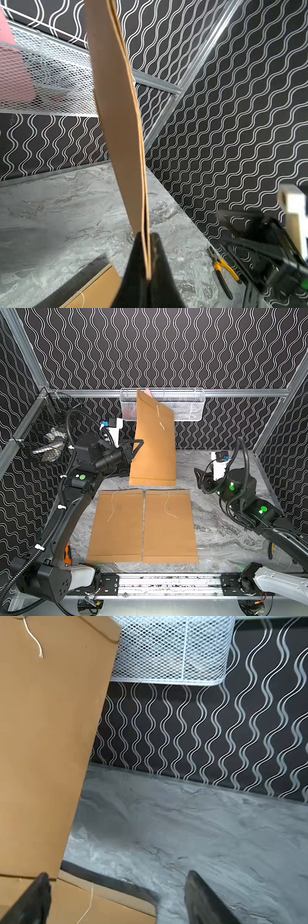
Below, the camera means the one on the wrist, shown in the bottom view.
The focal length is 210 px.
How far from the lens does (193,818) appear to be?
1.818 feet

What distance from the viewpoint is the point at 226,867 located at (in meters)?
0.47

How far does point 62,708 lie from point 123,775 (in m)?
0.44

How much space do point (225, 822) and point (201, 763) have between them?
19.0 centimetres

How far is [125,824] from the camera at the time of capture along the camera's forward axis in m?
0.53

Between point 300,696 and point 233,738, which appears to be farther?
point 233,738

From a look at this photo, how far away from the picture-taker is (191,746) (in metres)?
0.65

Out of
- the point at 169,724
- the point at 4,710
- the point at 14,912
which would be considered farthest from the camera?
the point at 169,724

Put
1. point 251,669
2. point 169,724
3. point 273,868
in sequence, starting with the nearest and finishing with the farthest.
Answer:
point 273,868 → point 251,669 → point 169,724

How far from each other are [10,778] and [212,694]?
500 mm

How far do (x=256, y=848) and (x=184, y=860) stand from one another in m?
0.16

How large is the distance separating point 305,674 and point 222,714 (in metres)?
0.17

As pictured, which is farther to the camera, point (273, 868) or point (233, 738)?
point (233, 738)

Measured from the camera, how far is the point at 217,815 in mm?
566

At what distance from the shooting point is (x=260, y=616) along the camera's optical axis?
0.43m

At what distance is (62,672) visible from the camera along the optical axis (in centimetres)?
21.3

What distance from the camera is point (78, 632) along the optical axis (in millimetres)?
222

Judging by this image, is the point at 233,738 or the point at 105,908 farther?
the point at 233,738

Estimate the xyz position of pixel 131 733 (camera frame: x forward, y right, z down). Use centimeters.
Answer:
(63.8, -7.3, -10.5)

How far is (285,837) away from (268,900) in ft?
0.51

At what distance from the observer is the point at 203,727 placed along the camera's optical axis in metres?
0.61

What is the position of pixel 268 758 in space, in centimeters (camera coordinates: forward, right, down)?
(63.8, 30.7, -3.2)

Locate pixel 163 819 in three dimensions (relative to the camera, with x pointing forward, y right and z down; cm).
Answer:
(54.5, 2.0, 11.5)
